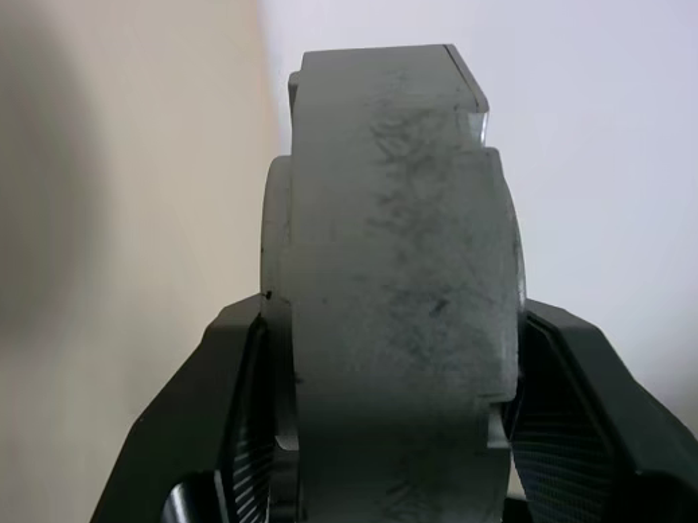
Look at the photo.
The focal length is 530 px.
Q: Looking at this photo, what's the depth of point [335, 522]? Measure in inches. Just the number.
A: 3.2
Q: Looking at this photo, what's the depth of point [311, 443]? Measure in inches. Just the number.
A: 2.9
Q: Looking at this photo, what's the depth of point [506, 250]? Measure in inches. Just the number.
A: 2.9
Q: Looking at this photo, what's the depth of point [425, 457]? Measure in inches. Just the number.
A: 2.9
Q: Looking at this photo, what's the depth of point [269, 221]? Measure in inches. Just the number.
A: 3.5
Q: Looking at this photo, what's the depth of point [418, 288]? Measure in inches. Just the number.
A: 2.8
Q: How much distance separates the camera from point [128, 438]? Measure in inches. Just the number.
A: 2.5
